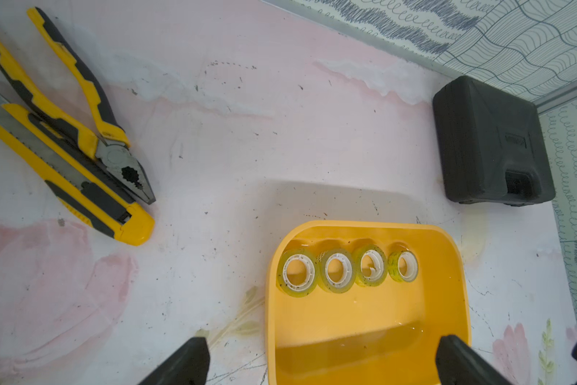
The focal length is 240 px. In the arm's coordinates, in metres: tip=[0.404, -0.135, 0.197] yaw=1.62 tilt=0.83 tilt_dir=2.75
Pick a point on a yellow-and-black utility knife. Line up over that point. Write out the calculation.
Yellow-and-black utility knife: pixel (86, 167)
Going straight down, the gripper lands at: (249, 308)
Offset right in the picture ≈ -0.142 m
Offset up in the picture ≈ 0.111 m
Picture right, in the arm's axes = (cos(yaw), sin(yaw)) = (cos(1.62), sin(1.62)) = (-0.049, 0.999)
Picture up, in the arm's axes = (-sin(yaw), cos(yaw)) = (-0.999, -0.049)
Move = offset right × picture right + offset up × picture up = -0.142 × (-0.049, 0.999) + 0.111 × (-0.999, -0.049) = (-0.104, -0.147) m
Target = tip + move = (0.404, -0.135) + (-0.104, -0.147) = (0.300, -0.282) m
Length of the move = √((-0.104)² + (-0.147)²) = 0.180 m
Lined up to begin with (within 0.02 m)? 0.180 ≥ 0.02, so no
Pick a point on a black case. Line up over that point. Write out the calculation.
Black case: pixel (495, 167)
Going straight down, the gripper lands at: (249, 308)
Offset right in the picture ≈ 0.347 m
Offset up in the picture ≈ 0.184 m
Picture right, in the arm's axes = (cos(yaw), sin(yaw)) = (cos(1.62), sin(1.62)) = (-0.049, 0.999)
Picture up, in the arm's axes = (-sin(yaw), cos(yaw)) = (-0.999, -0.049)
Move = offset right × picture right + offset up × picture up = 0.347 × (-0.049, 0.999) + 0.184 × (-0.999, -0.049) = (-0.201, 0.338) m
Target = tip + move = (0.404, -0.135) + (-0.201, 0.338) = (0.203, 0.203) m
Length of the move = √((-0.201)² + 0.338²) = 0.393 m
Lined up to begin with (within 0.02 m)? 0.393 ≥ 0.02, so no
